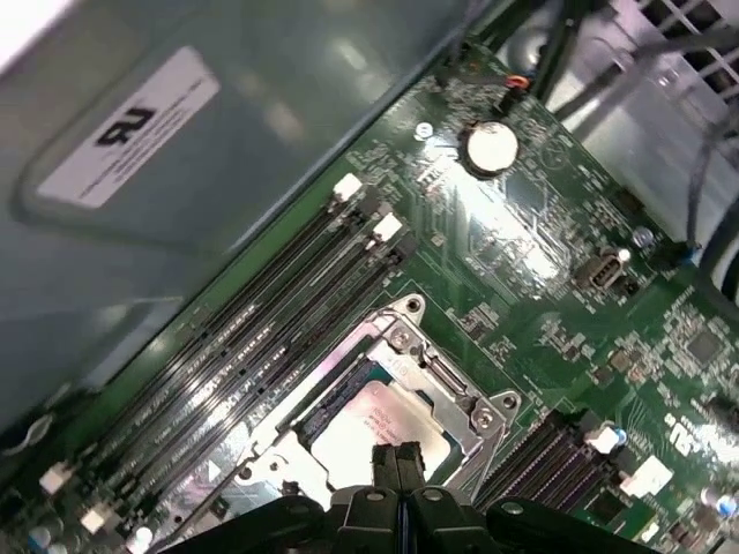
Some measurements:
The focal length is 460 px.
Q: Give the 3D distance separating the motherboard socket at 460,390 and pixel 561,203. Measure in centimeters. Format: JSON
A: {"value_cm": 9}
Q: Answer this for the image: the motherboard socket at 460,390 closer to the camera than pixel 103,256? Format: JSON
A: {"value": false}
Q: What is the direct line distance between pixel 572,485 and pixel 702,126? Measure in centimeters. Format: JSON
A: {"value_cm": 17}
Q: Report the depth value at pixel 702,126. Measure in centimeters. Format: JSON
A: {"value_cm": 20}
